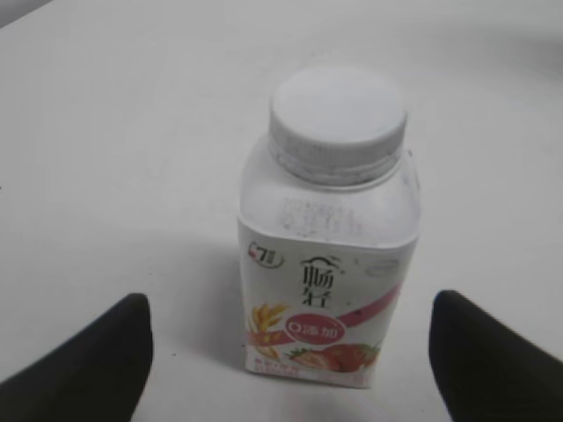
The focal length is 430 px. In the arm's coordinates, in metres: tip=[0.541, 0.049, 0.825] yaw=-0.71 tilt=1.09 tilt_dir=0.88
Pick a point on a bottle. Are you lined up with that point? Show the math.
Bottle: pixel (327, 281)
Where the gripper would land if lowered straight down: (294, 403)
Gap right in the image ~ 0.010 m
Gap up in the image ~ 0.013 m
Image right, in the arm's axes = (cos(yaw), sin(yaw)) = (cos(-0.71), sin(-0.71)) = (0.758, -0.652)
Image up, in the arm's axes = (-sin(yaw), cos(yaw)) = (0.652, 0.758)
Move = gap right * image right + gap up * image up = 0.010 * (0.758, -0.652) + 0.013 * (0.652, 0.758) = (0.016, 0.003) m
New position = tip + move = (0.541, 0.049) + (0.016, 0.003) = (0.557, 0.052) m
Distance to move = sqrt(0.016**2 + 0.003**2) = 0.016 m
Lined up (within 0.02 m)? 0.016 < 0.02, so yes
